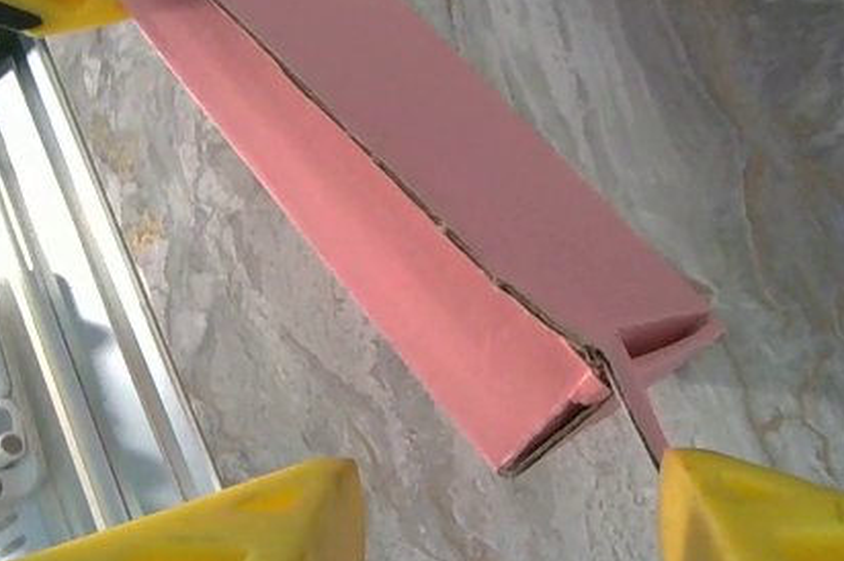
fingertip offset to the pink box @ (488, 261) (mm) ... left 3, up 10 and forward 37
